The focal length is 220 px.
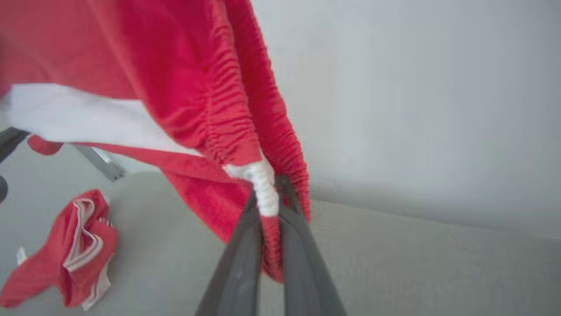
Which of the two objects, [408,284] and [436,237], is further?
[436,237]

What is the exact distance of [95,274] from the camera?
310 mm

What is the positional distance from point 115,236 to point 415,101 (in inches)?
20.14

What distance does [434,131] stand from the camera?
30.0 cm

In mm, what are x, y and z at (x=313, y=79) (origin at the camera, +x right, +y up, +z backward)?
(52, 118, -327)

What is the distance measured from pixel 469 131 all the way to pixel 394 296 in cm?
23.6

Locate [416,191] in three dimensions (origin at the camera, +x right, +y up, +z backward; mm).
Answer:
(240, -61, -370)

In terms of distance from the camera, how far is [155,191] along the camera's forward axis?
414mm

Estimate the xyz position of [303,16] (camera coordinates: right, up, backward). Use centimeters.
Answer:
(3.3, 18.5, -28.0)

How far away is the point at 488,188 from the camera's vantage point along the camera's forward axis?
0.320m

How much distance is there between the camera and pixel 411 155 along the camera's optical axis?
336mm

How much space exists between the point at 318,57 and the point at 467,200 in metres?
0.330

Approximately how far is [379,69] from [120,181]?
539 mm

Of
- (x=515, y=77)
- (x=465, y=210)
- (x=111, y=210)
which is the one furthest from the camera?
(x=111, y=210)

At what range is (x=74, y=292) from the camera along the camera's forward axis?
0.291 meters

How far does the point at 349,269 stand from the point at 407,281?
0.066 metres

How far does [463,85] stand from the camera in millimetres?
257

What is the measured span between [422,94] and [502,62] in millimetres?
87

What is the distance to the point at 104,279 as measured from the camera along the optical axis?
310mm

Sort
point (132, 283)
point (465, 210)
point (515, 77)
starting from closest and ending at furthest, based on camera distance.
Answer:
point (515, 77)
point (132, 283)
point (465, 210)

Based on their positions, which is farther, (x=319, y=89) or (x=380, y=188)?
(x=380, y=188)

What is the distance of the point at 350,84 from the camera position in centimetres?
30.7

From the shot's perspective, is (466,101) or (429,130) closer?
(466,101)
